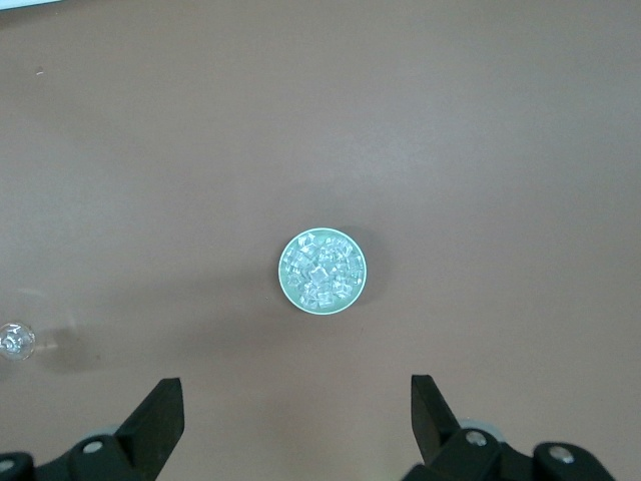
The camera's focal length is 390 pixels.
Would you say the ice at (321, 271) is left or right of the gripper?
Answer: Right.
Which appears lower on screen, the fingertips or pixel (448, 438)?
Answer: Pixel (448, 438).
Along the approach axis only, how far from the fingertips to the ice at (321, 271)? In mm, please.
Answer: Approximately 444 mm.
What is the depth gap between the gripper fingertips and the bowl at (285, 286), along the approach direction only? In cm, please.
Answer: Approximately 43.5 cm.
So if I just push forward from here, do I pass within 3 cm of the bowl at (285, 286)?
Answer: No.
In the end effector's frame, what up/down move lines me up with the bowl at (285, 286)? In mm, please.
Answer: Down 59 mm.
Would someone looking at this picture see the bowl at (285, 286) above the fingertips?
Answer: Yes.
